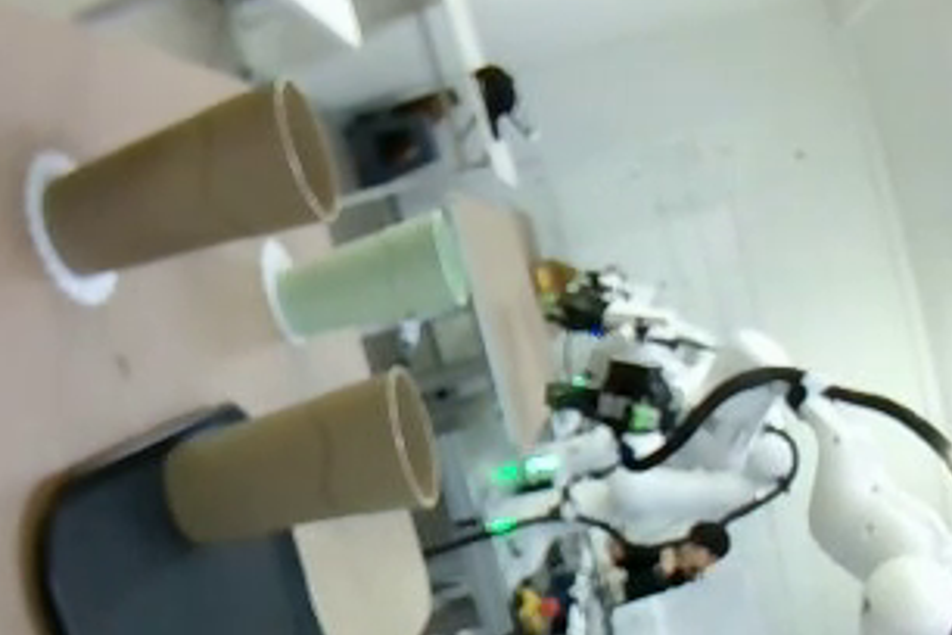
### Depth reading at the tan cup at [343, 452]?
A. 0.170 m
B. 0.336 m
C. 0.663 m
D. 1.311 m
C.

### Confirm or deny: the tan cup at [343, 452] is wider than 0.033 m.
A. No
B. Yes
B.

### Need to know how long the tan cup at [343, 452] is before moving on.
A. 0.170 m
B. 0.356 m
A.

